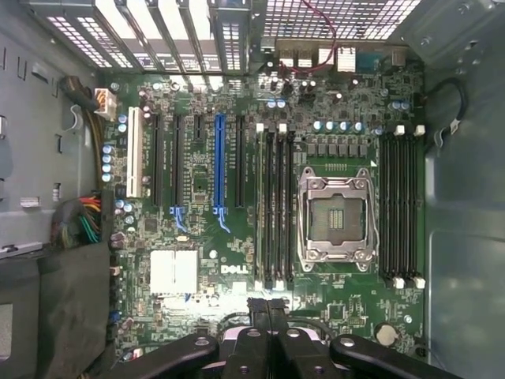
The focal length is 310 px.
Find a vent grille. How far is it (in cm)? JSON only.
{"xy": [339, 16], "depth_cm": 24.6}
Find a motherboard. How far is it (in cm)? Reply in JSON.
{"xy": [237, 198], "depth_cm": 30.9}
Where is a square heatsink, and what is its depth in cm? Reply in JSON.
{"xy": [174, 272], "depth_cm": 29.8}
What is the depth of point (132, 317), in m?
0.31
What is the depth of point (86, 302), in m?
0.24
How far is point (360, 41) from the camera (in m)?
0.28
